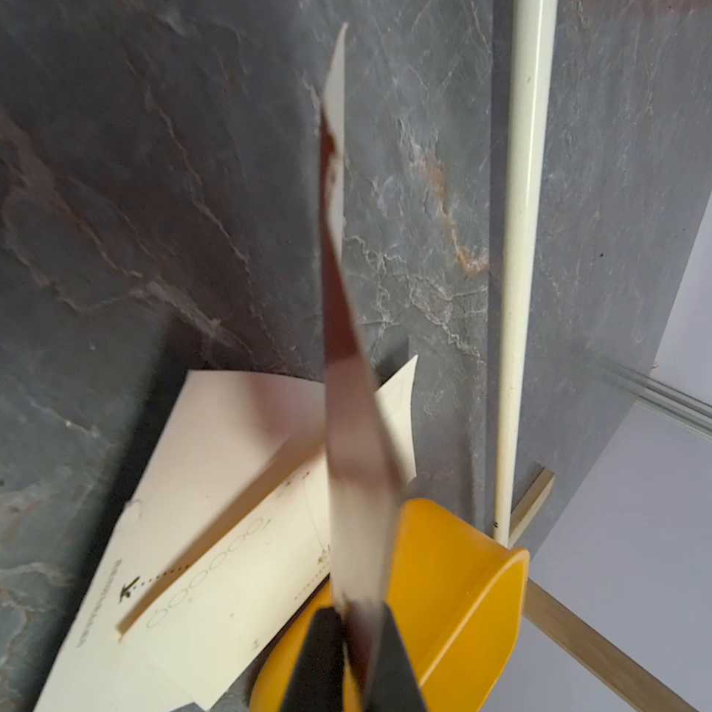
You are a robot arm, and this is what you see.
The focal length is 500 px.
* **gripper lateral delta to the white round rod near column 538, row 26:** 6.6 cm right
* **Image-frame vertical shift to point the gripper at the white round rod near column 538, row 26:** Up
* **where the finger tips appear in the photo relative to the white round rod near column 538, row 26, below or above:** Below
